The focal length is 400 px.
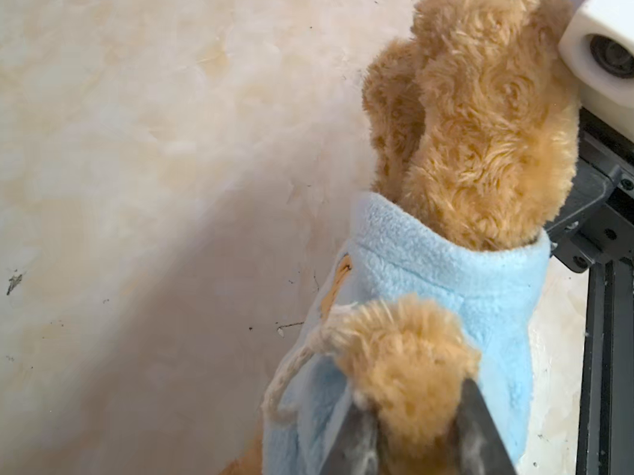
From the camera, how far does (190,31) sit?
0.461 m

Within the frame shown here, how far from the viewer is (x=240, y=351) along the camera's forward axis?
0.317 metres

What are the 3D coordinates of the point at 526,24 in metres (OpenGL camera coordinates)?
(0.068, 0.065, -0.112)

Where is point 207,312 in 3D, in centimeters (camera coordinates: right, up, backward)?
(-7.3, -4.7, -32.9)

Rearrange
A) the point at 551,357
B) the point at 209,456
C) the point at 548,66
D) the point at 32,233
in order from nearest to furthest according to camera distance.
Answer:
1. the point at 548,66
2. the point at 209,456
3. the point at 551,357
4. the point at 32,233

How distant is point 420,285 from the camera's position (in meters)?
0.118

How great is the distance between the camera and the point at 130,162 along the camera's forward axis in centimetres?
38.4

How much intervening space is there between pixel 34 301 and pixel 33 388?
55 millimetres

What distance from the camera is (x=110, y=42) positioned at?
1.466ft

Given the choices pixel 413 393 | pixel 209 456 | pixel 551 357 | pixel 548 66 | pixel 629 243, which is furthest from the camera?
pixel 551 357

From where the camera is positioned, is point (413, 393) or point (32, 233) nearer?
point (413, 393)

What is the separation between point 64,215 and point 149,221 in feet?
0.192

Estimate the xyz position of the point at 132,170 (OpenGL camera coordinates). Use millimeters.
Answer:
(-148, 56, -381)

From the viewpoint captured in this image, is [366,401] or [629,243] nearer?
[366,401]

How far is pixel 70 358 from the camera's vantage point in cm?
31.7

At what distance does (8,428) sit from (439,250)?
11.58 inches

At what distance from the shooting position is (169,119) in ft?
1.333

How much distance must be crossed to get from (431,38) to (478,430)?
11.6cm

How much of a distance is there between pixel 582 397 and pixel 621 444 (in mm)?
39

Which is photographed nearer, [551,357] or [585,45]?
[585,45]

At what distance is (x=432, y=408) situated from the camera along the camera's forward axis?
0.270ft

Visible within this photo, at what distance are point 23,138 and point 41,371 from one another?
7.32 inches

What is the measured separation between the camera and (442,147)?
0.129 m
